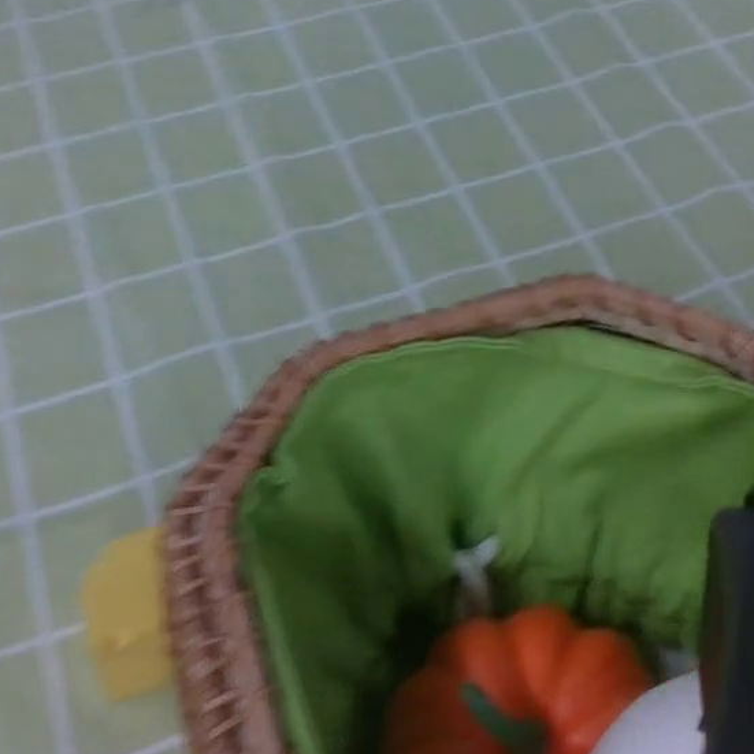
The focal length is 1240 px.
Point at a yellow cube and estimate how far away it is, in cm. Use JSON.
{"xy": [122, 580], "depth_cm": 37.1}
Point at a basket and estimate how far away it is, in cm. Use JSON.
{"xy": [212, 619], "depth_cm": 27.3}
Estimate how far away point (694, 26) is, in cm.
62.2
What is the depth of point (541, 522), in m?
0.368
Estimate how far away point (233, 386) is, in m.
0.466
